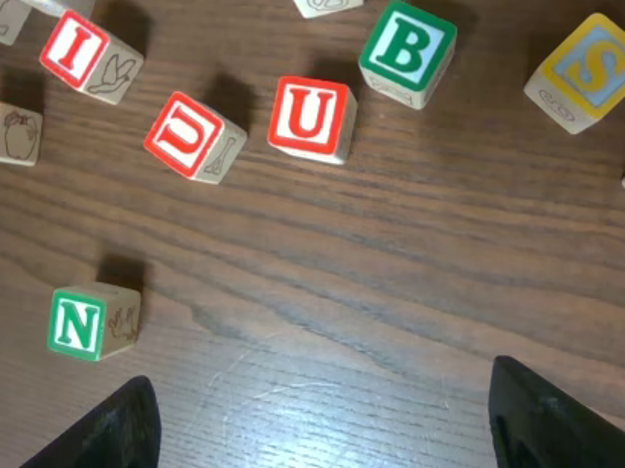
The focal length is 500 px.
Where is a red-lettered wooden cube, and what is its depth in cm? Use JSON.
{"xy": [194, 139], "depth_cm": 21.8}
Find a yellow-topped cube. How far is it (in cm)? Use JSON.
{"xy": [596, 66], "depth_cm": 18.1}
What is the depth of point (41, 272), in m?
0.272
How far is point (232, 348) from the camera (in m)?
0.247
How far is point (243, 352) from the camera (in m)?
0.245
